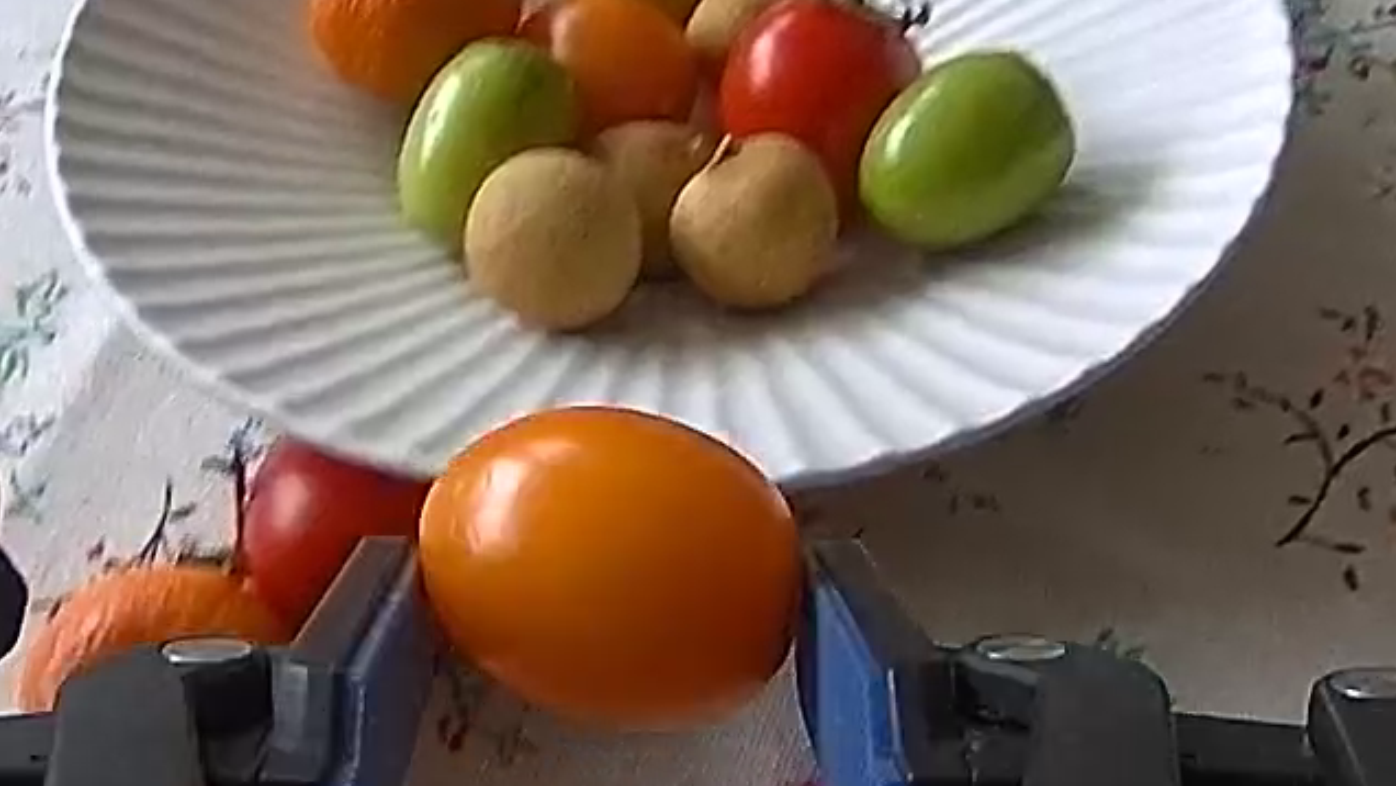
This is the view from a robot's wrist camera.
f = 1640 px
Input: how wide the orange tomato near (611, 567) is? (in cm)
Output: 3.4 cm
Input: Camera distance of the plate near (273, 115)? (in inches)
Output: 11.0 in
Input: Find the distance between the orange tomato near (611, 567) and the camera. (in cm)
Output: 13.2 cm
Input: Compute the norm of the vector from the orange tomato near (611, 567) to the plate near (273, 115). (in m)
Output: 0.164 m
